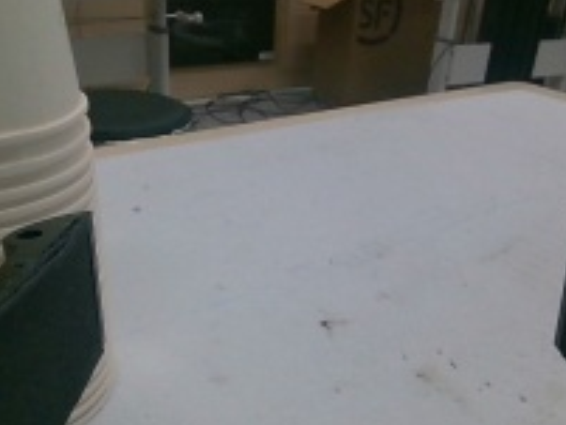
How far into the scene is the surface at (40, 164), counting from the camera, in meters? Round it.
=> 0.17 m
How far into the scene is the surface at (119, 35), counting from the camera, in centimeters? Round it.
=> 198 cm
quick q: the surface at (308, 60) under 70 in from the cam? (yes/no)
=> No
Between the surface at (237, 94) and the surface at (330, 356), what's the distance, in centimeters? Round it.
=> 282 cm
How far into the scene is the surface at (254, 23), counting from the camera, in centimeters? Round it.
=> 298 cm
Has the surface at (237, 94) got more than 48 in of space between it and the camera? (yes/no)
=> Yes
